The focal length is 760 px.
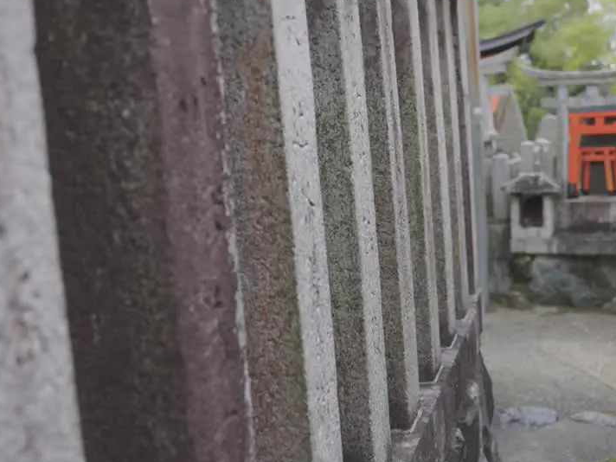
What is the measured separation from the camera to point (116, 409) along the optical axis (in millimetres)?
1497

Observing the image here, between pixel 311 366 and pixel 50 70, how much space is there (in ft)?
3.56

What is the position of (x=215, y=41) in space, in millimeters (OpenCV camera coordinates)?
(-187, -384, 1533)

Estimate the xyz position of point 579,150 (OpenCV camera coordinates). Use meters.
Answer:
(5.23, -1.54, 15.11)

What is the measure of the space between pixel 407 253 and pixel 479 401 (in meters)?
2.37

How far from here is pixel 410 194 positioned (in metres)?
3.85

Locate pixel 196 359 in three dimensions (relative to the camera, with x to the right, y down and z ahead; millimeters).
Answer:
(-216, 250, 1462)

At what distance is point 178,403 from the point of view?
57.3 inches

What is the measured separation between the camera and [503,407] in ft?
28.0

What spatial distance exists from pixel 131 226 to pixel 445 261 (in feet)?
10.9

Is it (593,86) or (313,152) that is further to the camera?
(593,86)

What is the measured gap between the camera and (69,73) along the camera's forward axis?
138cm

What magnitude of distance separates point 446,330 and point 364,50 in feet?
7.00

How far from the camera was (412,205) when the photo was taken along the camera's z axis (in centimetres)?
386

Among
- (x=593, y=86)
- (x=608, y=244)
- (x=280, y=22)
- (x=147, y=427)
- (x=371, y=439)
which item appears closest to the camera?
(x=147, y=427)

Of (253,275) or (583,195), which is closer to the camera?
(253,275)

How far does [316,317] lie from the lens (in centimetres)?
214

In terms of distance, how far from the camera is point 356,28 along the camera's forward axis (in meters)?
2.76

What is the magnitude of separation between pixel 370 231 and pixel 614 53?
20.4 metres

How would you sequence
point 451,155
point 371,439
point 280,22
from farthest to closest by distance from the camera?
point 451,155 → point 371,439 → point 280,22

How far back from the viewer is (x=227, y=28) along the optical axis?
195cm

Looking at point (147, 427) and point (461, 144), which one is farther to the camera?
point (461, 144)

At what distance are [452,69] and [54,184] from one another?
13.9 ft
